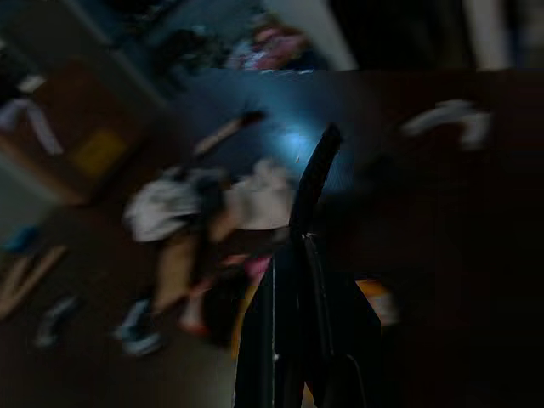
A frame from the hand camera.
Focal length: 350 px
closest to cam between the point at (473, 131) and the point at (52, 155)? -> The point at (473, 131)
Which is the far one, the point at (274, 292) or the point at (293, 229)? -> The point at (293, 229)
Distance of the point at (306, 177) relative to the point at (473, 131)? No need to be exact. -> Around 10 inches
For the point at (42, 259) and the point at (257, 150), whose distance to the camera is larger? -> The point at (42, 259)
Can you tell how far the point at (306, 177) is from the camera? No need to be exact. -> Around 4 inches
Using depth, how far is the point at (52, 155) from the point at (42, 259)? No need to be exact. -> Around 8 inches
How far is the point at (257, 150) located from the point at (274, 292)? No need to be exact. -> Around 17 inches
